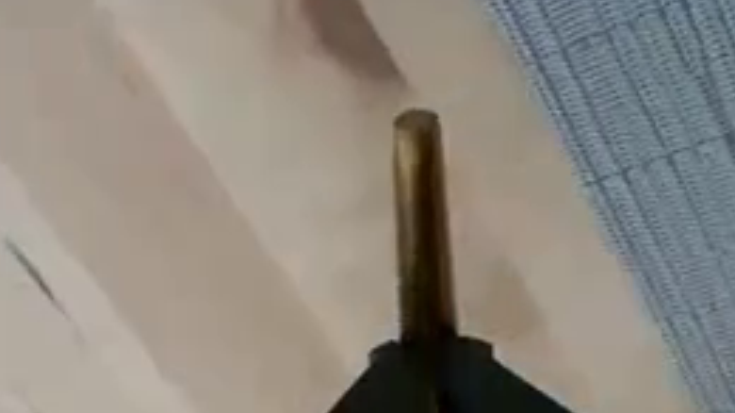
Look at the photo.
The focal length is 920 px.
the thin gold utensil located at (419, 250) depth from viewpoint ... 0.099m
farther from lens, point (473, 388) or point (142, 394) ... Point (142, 394)
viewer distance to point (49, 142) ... 0.185m
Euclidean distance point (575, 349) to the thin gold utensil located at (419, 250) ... 0.087m
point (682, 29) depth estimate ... 0.144m
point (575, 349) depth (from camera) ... 0.176m
